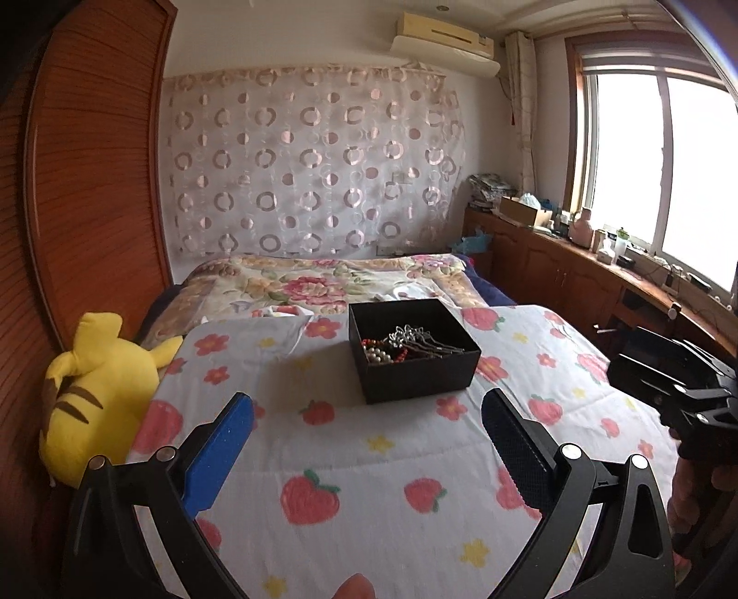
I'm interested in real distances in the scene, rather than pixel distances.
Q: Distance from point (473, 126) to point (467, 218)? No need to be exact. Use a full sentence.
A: The 3D distance between point (467, 218) and point (473, 126) comes to 82 centimetres.
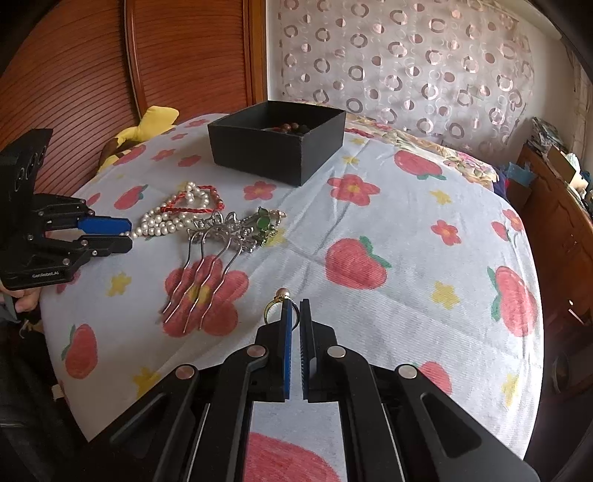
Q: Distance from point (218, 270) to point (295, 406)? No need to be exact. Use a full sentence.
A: The 3D distance between point (295, 406) and point (218, 270) comes to 11 centimetres.
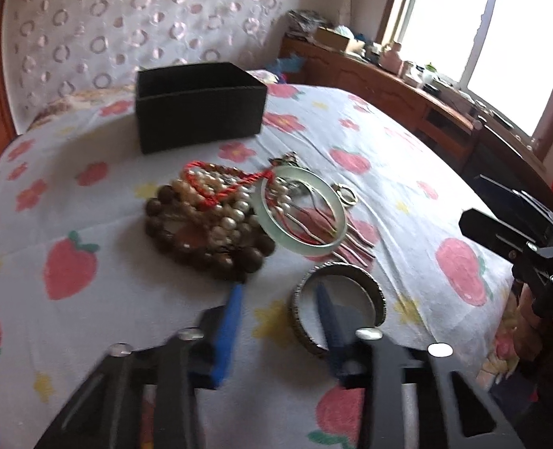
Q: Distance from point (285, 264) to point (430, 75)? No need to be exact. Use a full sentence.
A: The 3D distance between point (430, 75) and point (285, 264) comes to 179 centimetres.
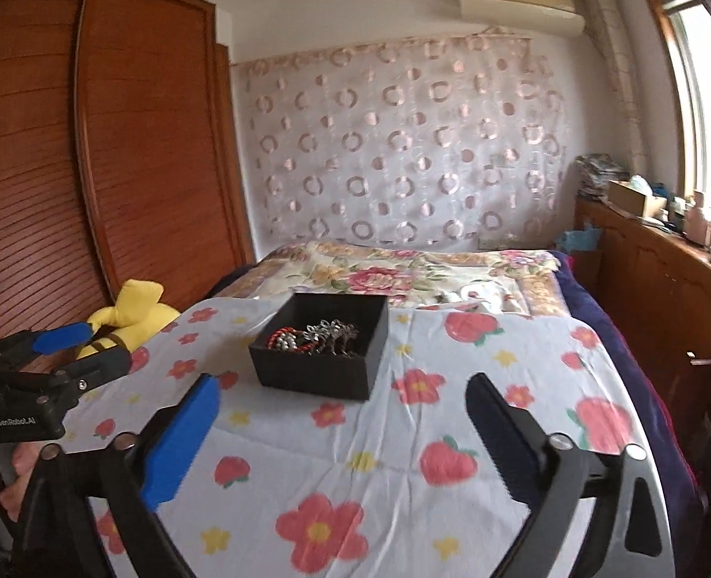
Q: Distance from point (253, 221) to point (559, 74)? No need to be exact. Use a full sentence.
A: The 3D distance between point (559, 74) and point (253, 221) comes to 265 centimetres.
